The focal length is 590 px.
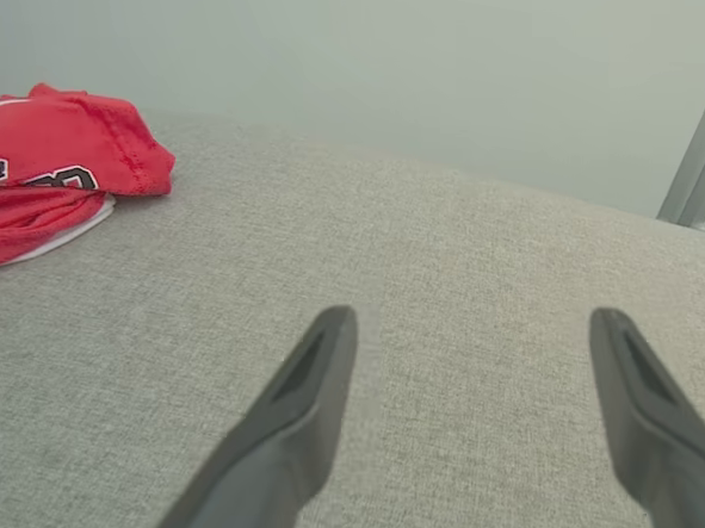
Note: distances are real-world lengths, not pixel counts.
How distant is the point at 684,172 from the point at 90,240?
695 mm

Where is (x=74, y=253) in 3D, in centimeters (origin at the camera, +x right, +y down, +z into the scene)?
(-13.1, -0.5, 30.5)

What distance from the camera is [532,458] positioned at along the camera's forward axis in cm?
21.8

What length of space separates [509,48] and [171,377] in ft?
1.974

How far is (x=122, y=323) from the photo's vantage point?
265 millimetres

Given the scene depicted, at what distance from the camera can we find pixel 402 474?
20.9cm

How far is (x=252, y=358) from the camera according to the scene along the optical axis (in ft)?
0.824

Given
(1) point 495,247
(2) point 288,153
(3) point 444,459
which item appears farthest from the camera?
(2) point 288,153

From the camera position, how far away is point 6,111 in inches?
12.39

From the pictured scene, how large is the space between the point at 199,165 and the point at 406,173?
140 millimetres

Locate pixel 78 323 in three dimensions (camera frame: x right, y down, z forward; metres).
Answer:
(-0.113, 0.025, 0.263)

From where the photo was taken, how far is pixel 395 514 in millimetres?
197

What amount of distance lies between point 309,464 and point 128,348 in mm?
189

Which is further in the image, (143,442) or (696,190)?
(696,190)

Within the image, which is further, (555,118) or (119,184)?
(555,118)

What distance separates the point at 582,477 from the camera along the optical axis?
211 mm

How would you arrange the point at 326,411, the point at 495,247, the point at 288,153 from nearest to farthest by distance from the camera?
1. the point at 326,411
2. the point at 495,247
3. the point at 288,153

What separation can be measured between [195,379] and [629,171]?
2.185 ft

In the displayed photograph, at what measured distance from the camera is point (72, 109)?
32.6cm

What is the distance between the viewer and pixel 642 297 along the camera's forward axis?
1.042 feet

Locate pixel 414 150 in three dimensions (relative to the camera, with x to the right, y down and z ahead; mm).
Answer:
(84, -151, 783)

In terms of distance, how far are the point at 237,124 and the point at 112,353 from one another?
26.5 cm

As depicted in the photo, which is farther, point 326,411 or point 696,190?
point 696,190
